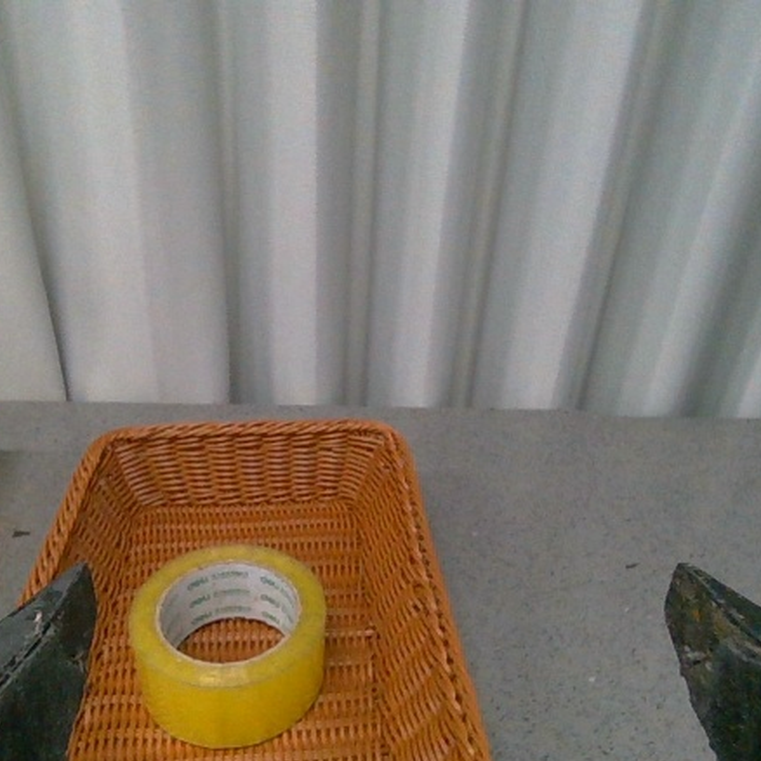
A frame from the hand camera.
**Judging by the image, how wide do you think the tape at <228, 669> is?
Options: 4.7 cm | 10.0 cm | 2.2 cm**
10.0 cm

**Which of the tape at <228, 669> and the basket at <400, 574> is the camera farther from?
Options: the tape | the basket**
the basket

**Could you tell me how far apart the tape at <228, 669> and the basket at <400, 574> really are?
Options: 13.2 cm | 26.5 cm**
13.2 cm

